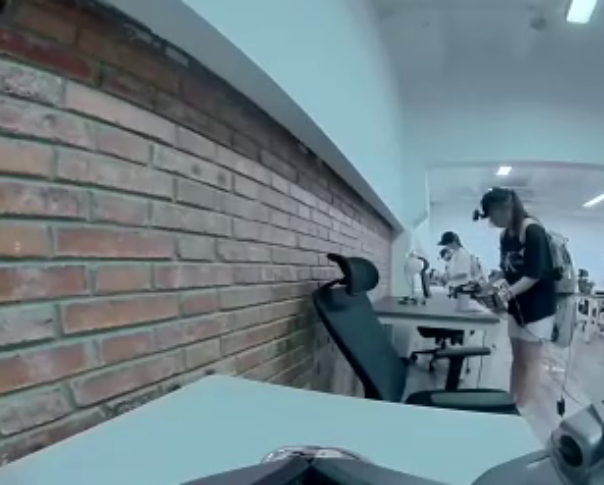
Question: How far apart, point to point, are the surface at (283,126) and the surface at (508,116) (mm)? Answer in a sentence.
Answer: As the crow flies, the surface at (283,126) to the surface at (508,116) is 3207 millimeters.

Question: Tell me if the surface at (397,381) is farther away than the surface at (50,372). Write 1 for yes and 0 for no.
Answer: 1

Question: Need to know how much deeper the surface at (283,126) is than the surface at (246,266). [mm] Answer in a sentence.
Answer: The surface at (283,126) is farther from the camera than the surface at (246,266) by 233 millimeters.

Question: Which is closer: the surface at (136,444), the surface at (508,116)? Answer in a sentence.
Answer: Comparing the surface at (136,444) and the surface at (508,116), the smaller distance from the camera belongs to the surface at (136,444).

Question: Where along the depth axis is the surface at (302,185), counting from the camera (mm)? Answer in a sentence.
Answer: The range from the camera to the surface at (302,185) is 1197 millimeters.

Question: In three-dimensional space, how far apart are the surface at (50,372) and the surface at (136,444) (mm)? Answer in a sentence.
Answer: Going straight from the surface at (50,372) to the surface at (136,444) covers 178 millimeters.

